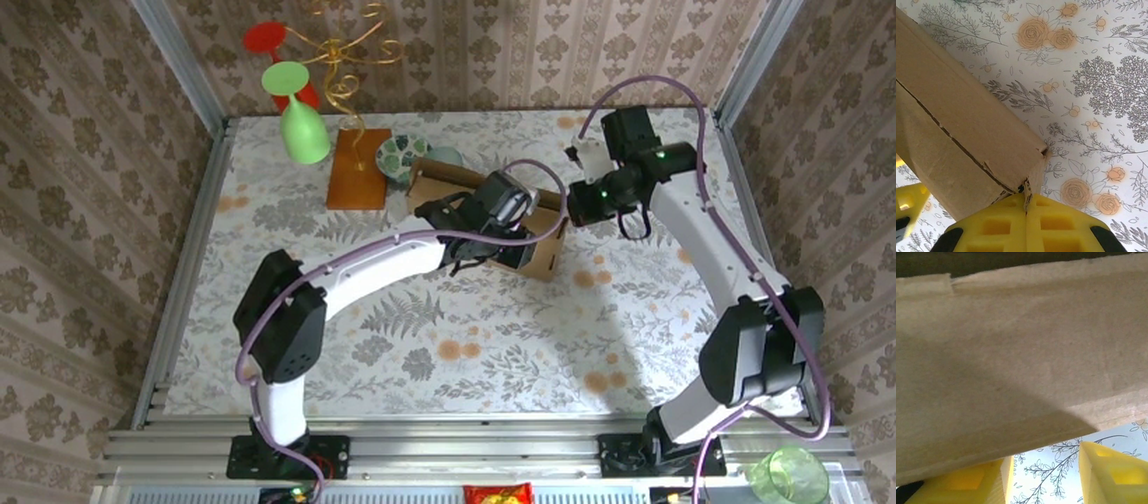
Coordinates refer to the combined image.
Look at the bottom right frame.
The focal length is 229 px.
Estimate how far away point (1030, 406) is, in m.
0.06
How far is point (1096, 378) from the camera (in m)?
0.06
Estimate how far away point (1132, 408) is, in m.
0.07
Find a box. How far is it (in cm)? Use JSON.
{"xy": [1029, 347], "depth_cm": 5.9}
